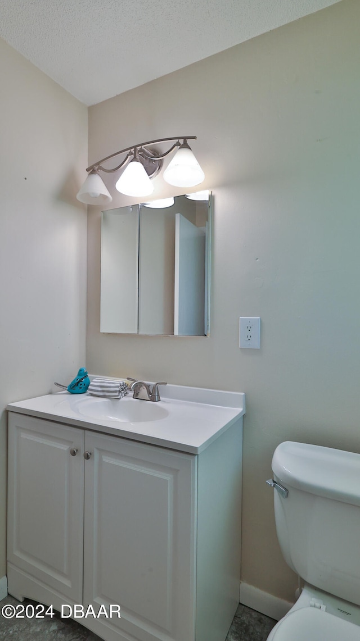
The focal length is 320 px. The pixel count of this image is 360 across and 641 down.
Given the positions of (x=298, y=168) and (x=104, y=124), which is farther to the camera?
(x=104, y=124)

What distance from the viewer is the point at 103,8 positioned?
120 centimetres

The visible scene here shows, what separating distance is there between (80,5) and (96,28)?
0.09 metres

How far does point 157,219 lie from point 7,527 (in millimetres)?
1497

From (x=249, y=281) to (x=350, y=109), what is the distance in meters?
0.69

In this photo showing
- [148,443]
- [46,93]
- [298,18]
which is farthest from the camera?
[46,93]

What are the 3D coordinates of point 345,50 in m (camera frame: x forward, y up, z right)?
(1.13, 0.96, 0.59)

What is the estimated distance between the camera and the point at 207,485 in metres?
0.98

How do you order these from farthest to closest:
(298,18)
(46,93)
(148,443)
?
(46,93)
(298,18)
(148,443)

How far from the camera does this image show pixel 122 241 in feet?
5.34

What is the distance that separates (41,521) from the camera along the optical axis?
1233 millimetres

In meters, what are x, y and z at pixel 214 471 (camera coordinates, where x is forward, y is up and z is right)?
(1.03, -0.49, 0.11)

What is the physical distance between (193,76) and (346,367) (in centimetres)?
140

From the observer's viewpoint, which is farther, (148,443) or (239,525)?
(239,525)

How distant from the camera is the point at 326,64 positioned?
1.16 metres

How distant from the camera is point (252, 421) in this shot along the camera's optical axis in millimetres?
1282

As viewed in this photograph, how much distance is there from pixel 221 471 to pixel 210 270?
788 mm

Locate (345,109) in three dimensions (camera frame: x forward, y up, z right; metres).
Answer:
(1.13, 0.75, 0.59)

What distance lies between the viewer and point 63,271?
1.63m

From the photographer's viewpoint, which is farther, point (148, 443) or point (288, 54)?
point (288, 54)

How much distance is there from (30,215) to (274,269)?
3.63 ft

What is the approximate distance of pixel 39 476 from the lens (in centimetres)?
125

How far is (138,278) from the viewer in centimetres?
158
